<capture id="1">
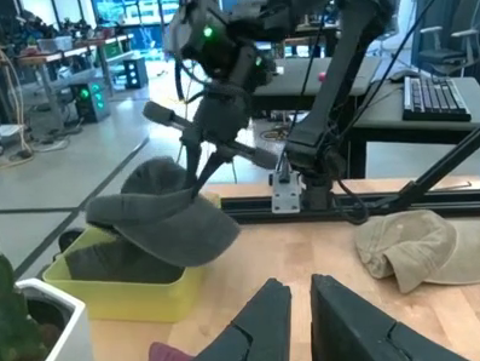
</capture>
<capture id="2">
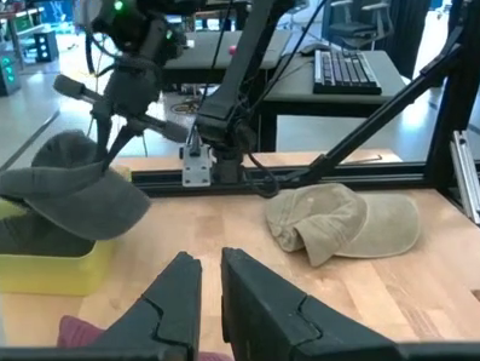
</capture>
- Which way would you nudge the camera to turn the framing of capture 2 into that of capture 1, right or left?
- Left.
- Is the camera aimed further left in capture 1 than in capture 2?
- Yes.
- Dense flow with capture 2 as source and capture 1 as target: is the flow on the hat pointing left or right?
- Right.
